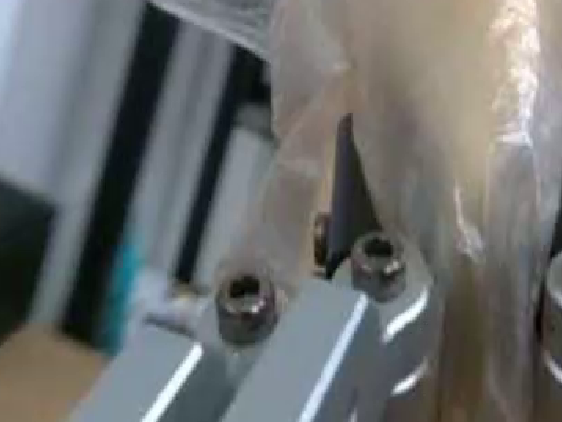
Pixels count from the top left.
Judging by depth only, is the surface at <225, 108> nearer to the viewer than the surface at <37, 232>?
nope
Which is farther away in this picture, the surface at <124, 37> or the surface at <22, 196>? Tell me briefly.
I'd go with the surface at <124, 37>.
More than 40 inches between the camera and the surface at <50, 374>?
nope
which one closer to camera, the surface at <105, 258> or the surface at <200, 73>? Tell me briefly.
The surface at <105, 258> is closer to the camera.
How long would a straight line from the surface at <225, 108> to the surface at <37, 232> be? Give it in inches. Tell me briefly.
Somewhere around 29.5 inches.
